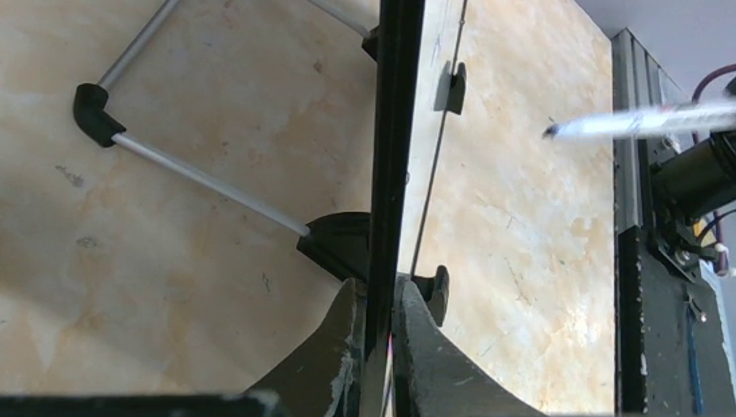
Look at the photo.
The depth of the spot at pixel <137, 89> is 24 cm.
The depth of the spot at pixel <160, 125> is 24 cm.
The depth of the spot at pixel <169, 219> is 22 cm.
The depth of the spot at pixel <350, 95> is 33 cm.
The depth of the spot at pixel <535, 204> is 40 cm.
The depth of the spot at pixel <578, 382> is 34 cm.
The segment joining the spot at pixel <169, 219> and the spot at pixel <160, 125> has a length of 4 cm.
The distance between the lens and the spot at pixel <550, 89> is 52 cm.
